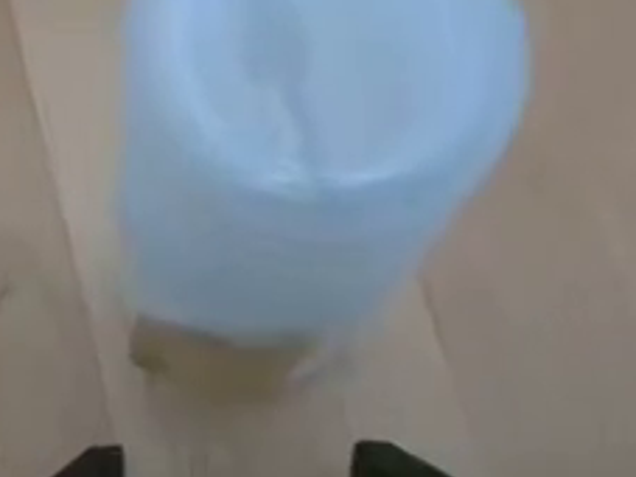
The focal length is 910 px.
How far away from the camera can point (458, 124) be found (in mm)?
74

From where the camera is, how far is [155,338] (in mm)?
110

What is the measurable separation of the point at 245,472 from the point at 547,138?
66 millimetres

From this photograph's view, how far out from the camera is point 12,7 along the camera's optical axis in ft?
0.443

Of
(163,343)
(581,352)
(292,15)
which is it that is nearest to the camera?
(292,15)

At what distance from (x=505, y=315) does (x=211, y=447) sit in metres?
0.044

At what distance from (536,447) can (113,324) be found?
0.191ft

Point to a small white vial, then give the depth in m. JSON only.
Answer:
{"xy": [320, 124], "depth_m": 0.074}

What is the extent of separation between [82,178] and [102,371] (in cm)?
2.8

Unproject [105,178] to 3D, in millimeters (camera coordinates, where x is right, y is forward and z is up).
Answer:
(-30, 128, 9)

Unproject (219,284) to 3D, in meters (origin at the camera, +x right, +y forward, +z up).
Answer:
(-0.010, 0.089, -0.005)

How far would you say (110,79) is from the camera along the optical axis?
13.4 cm

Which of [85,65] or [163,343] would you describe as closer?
[163,343]

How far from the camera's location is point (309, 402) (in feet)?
0.396

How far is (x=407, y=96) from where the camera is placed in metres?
0.075

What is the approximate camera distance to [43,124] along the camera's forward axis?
12.9cm

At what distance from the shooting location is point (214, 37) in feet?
0.243
